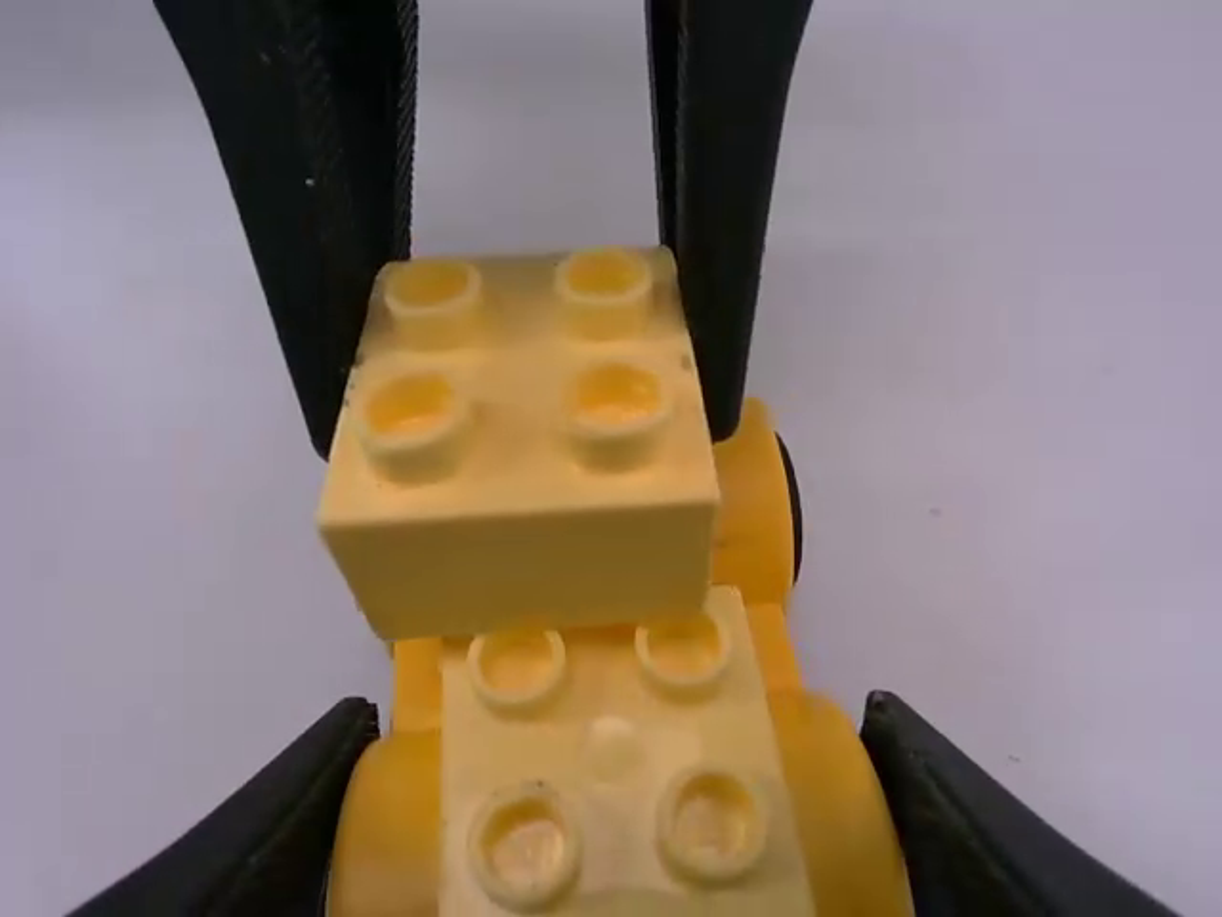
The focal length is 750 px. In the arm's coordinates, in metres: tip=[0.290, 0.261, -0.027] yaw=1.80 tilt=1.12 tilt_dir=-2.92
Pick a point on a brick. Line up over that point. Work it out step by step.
Brick: at (522, 560)
Going straight down, the gripper lands at: (618, 741)
Error right in the picture: about -0.010 m
Error up in the picture: about 0.003 m
Picture right, in the arm's axes = (cos(yaw), sin(yaw)) = (cos(1.80), sin(1.80)) = (-0.227, 0.974)
Picture up, in the arm's axes = (-sin(yaw), cos(yaw)) = (-0.974, -0.227)
Move = error right * picture right + error up * picture up = -0.010 * (-0.227, 0.974) + 0.003 * (-0.974, -0.227) = (-0.001, -0.010) m
Goal = tip + move = (0.290, 0.261) + (-0.001, -0.010) = (0.289, 0.251) m
Length of the move = sqrt((-0.001)^2 + (-0.010)^2) = 0.010 m
Lined up already (within 0.02 m)? 0.010 < 0.02, so yes
